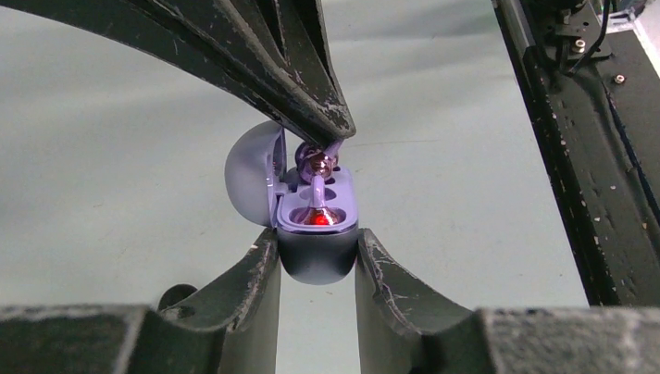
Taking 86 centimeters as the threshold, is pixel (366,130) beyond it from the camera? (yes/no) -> no
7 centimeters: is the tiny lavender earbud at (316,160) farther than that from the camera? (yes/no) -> yes
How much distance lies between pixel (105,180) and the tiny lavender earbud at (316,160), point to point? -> ~37.7 centimeters
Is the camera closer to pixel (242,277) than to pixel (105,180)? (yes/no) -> yes
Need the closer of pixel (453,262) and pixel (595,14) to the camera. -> pixel (453,262)
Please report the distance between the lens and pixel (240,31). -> ~12.0 centimeters
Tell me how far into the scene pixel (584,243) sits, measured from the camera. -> ~35.8 centimeters
